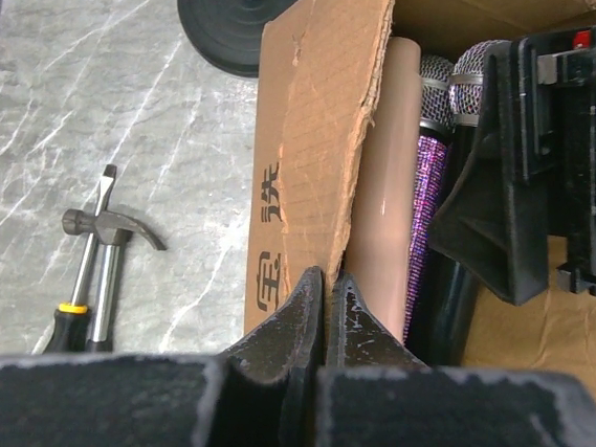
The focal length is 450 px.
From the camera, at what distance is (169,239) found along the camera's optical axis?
33.2 centimetres

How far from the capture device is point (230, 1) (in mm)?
328

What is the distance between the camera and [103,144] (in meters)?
0.342

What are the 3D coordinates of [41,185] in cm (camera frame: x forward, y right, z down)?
(34.3, -18.1, -2.7)

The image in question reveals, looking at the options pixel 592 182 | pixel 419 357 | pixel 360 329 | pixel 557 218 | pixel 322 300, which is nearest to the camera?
pixel 360 329

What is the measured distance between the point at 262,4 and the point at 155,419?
33.8 cm

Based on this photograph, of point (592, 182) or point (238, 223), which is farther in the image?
point (238, 223)

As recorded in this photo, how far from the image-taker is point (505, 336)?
0.242 meters

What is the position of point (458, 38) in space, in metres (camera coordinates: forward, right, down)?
(0.251, 0.092, -0.107)

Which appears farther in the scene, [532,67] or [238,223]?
[238,223]

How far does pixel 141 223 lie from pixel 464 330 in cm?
22.5

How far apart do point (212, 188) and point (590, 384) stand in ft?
0.854

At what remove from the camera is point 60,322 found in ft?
1.033

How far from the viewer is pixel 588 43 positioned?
0.466ft

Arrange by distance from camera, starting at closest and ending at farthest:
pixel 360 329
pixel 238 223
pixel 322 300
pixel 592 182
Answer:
pixel 360 329 < pixel 322 300 < pixel 592 182 < pixel 238 223

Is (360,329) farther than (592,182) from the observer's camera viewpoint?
No

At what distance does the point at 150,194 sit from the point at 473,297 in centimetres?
23.1

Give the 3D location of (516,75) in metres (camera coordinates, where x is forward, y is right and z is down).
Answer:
(0.146, 0.075, -0.050)

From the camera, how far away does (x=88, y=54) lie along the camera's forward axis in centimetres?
34.8

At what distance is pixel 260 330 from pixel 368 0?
109 millimetres

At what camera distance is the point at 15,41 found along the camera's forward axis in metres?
0.354

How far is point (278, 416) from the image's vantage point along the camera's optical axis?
0.048 metres

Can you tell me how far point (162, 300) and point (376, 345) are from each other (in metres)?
0.271
